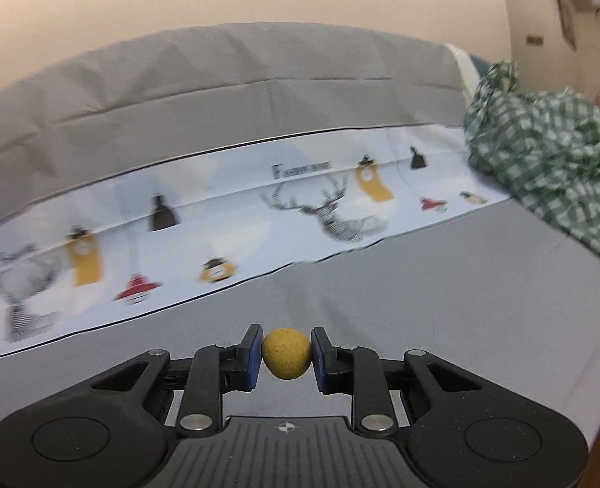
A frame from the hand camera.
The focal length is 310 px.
At what distance from the camera does the surface at x=129, y=191 appear? (in m)
=> Approx. 0.502 metres.
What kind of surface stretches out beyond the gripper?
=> It is a broad grey fabric surface with a white printed band running across it.
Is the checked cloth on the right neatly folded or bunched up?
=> The checked cloth is bunched up in a loose heap.
Work out how far the small yellow fruit at x=285, y=358 is from the camera's viewpoint. (in m)
=> Approx. 0.119 metres.
How far off is the surface at x=350, y=249 from whoever took this picture? (in m)
=> Approx. 0.507 metres.
camera to the surface at x=272, y=288 distance pls
(in m)
=> Approx. 0.423 metres.
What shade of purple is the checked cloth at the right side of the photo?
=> It isn't purple; it's green and white.
